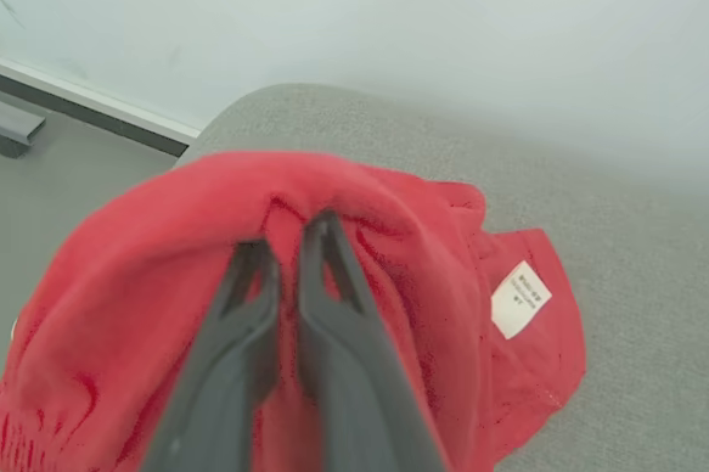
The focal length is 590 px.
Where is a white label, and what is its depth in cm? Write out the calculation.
Pixel: (519, 296)
Opposite edges: (496, 324), (538, 277)
Apparent size = √((538 - 496)² + (324 - 277)²) = 63 px
Actual size ≈ 3.3 cm
Distance = focal length · actual size / apparent size = 590 · 3.3 / 63 = 30.9 cm
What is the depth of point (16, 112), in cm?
91.2
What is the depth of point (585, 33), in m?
0.542
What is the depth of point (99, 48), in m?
0.806
